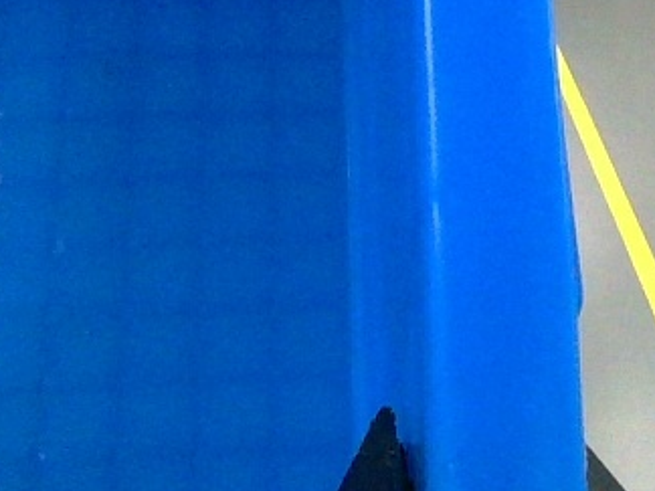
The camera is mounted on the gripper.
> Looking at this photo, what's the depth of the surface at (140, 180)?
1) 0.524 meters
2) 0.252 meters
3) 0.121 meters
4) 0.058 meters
2)
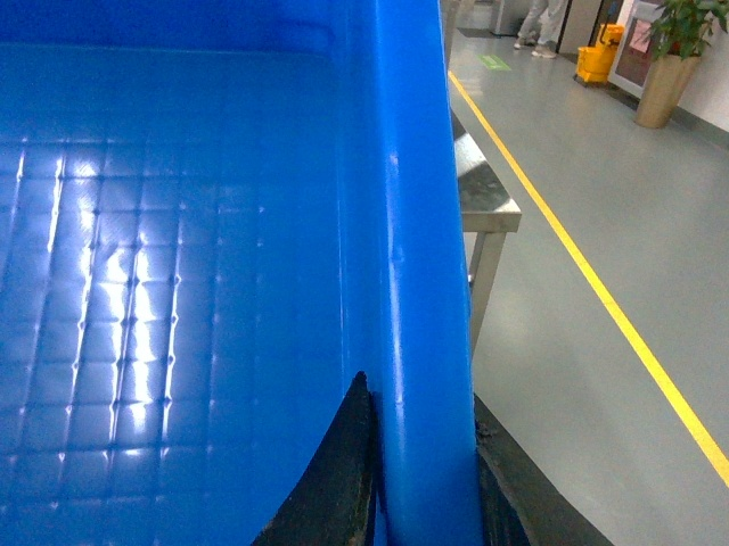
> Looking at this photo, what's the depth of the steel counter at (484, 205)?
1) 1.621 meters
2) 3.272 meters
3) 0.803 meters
3)
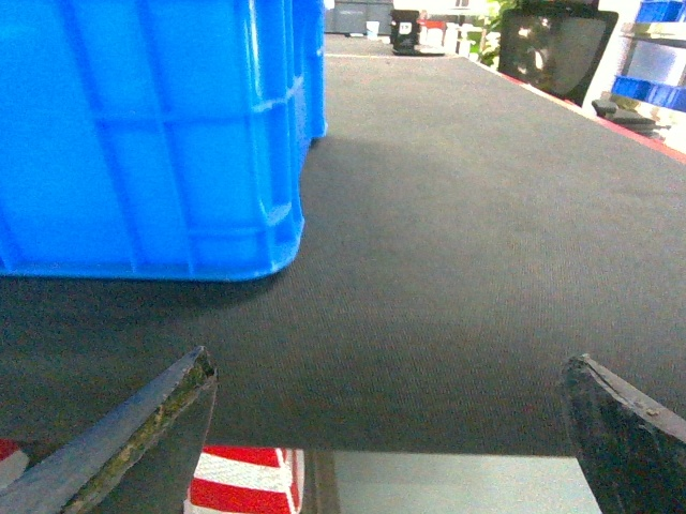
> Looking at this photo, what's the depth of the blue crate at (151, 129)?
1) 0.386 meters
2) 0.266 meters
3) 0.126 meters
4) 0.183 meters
4)
